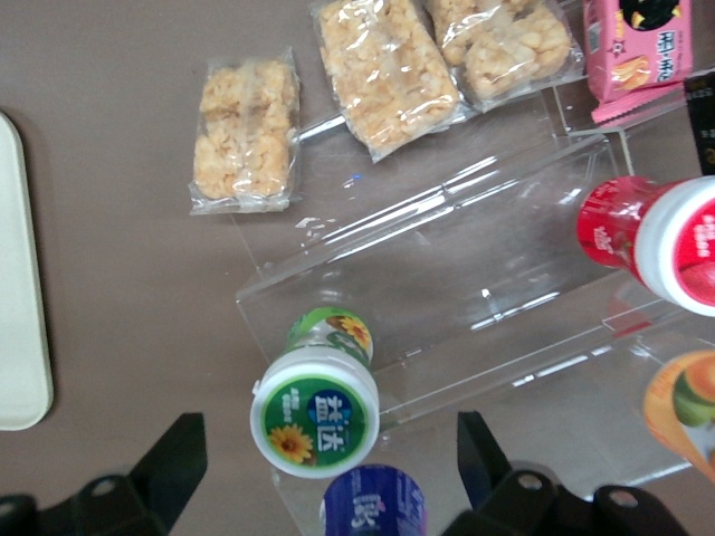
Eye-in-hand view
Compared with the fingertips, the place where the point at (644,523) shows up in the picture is lower.
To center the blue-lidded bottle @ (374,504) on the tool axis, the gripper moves 15 mm to the right and 51 mm down.
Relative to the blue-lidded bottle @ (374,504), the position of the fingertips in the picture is higher.
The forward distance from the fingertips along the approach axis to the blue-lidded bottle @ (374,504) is 22 mm.
